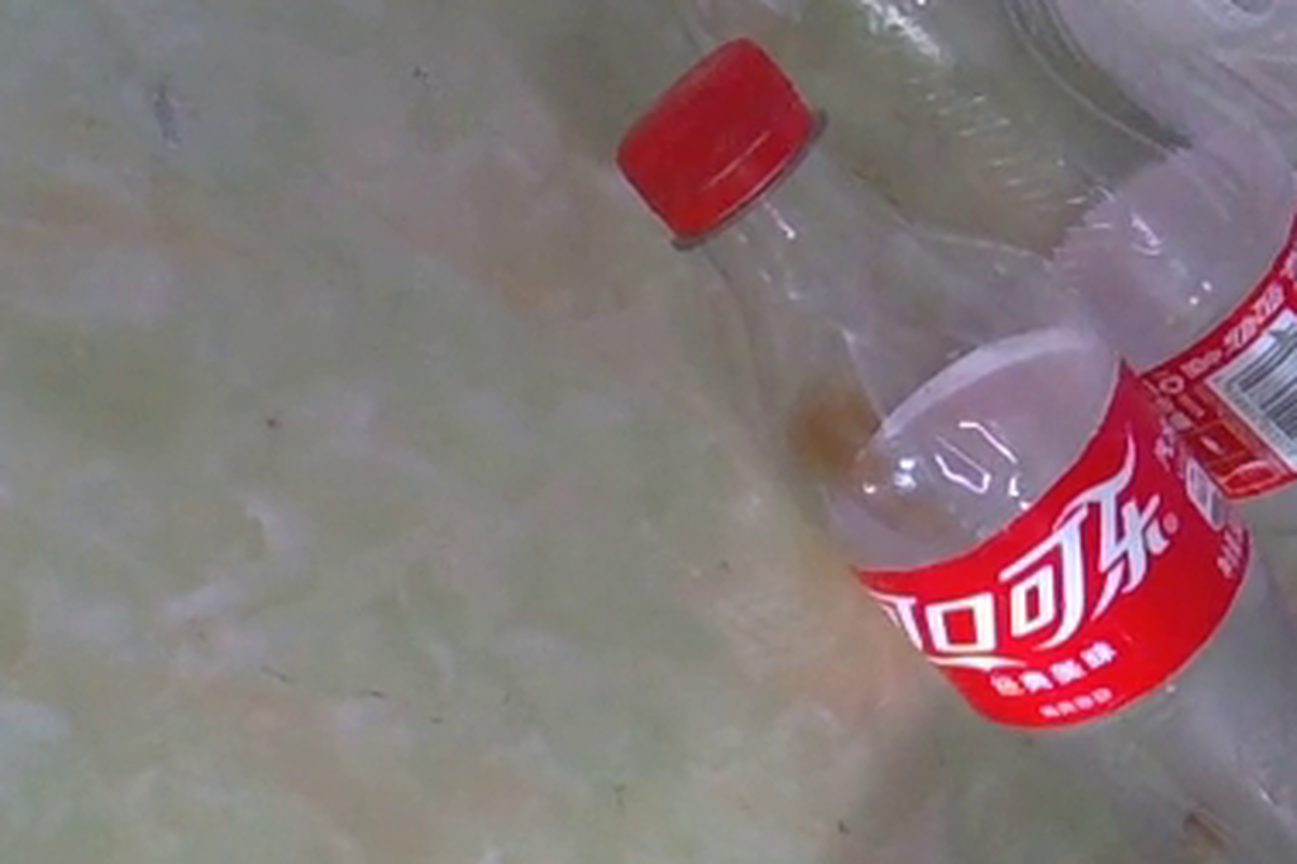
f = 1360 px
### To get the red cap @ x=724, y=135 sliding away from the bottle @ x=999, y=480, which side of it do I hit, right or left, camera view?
Right

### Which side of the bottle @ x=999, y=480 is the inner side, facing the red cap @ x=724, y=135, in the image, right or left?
Left

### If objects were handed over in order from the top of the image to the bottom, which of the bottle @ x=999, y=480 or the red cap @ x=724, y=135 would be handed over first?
The red cap

